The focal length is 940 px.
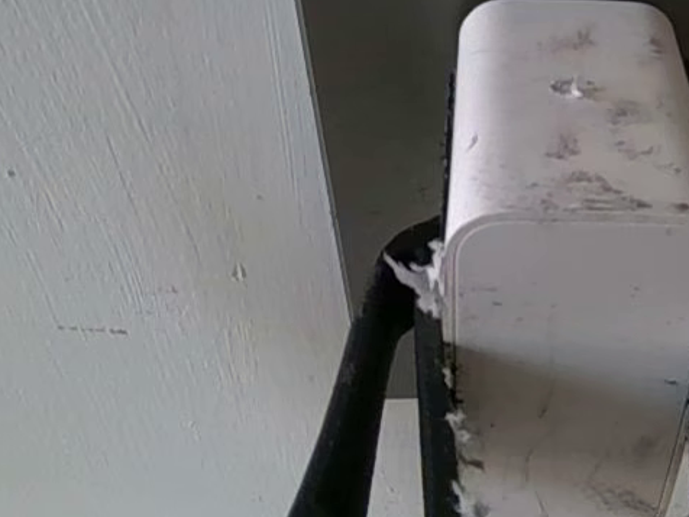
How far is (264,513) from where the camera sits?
0.208m

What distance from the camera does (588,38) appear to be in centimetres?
11.2

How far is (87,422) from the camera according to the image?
19.5cm

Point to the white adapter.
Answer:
(585, 341)

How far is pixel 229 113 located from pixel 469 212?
0.214 feet

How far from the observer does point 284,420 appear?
18.9cm

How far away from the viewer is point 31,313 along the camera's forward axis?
178 millimetres

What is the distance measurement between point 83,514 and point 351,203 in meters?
0.113

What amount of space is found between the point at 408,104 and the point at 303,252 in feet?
0.133

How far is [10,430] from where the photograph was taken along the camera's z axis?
0.652 feet

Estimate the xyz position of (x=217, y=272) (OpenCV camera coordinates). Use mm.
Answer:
(-21, 3, 168)

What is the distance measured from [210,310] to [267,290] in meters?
0.012

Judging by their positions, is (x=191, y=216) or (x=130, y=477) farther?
(x=130, y=477)

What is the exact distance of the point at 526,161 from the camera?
95mm

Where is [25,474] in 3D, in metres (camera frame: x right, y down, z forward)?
(-0.066, 0.046, 0.207)

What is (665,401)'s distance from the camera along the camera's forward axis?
100 millimetres

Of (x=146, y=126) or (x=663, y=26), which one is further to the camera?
(x=146, y=126)
